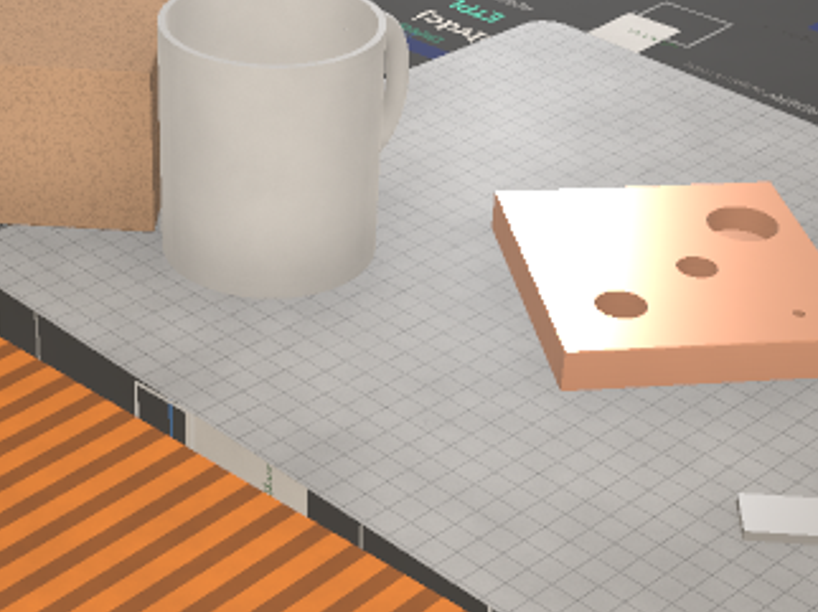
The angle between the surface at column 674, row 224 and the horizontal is 0 degrees.
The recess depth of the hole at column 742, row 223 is 1.2 cm.
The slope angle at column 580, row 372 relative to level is 90 degrees.
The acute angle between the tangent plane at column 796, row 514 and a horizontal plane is 0 degrees.
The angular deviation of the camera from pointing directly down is 59 degrees.
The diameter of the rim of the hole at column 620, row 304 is 2.1 cm.
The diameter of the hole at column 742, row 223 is 3.0 cm.
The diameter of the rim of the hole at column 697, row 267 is 1.7 cm.
